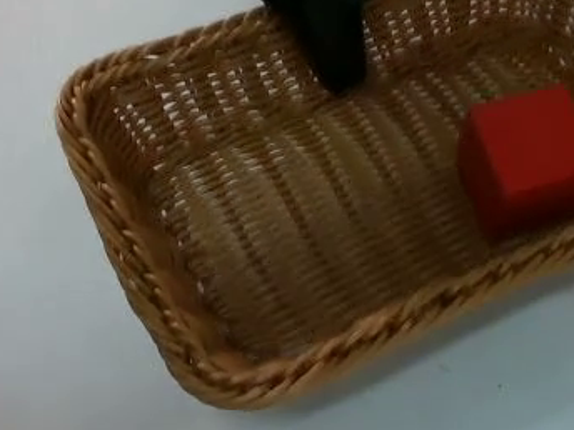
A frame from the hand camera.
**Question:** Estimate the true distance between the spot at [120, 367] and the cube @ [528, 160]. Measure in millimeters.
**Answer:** 223 millimeters.

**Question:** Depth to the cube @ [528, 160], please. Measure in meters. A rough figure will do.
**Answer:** 0.48 meters.

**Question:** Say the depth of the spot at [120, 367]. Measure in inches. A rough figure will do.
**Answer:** 20 inches.

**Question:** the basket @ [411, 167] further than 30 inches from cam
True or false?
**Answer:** False.

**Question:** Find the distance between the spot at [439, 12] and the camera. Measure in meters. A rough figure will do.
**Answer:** 0.56 meters.

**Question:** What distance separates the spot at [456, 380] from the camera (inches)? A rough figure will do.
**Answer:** 19 inches.

